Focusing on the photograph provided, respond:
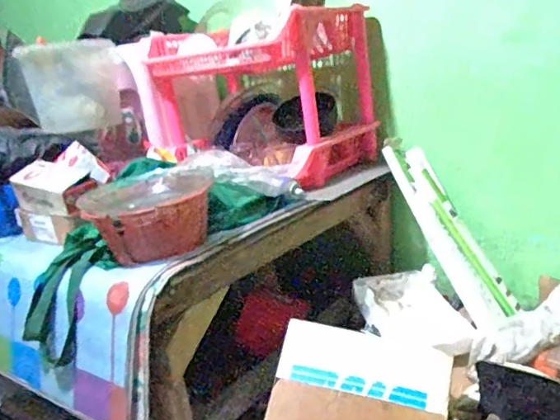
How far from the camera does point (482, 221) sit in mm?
1137

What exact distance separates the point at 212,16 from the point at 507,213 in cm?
83.6

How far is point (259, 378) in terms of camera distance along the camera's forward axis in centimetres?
106.8

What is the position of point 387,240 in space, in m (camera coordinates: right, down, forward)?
(0.267, 0.076, 1.257)

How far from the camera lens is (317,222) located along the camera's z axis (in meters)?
1.025

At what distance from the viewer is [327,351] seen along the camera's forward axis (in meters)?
0.828

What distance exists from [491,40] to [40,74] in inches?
37.66

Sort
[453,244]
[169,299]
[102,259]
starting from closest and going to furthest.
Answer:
1. [169,299]
2. [102,259]
3. [453,244]

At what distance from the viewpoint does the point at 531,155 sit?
1022 mm

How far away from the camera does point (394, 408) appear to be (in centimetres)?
75.6

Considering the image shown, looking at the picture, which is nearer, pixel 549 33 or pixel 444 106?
pixel 549 33

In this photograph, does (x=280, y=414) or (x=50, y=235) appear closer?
(x=280, y=414)

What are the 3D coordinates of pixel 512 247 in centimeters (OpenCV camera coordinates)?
(52.0, 8.5, 110.5)

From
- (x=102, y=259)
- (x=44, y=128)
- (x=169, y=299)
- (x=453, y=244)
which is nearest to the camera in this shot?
(x=169, y=299)

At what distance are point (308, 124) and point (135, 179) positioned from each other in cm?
35.1

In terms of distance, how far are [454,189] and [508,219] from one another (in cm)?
13.7

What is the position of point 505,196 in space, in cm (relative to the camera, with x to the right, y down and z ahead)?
(49.2, -2.9, 108.2)

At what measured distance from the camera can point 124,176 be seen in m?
0.962

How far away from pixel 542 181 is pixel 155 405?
843 mm

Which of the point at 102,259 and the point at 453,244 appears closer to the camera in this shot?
the point at 102,259

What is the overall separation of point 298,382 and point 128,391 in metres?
0.245

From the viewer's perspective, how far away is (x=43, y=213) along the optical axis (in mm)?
1036

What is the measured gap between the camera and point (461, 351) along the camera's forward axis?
1011 mm
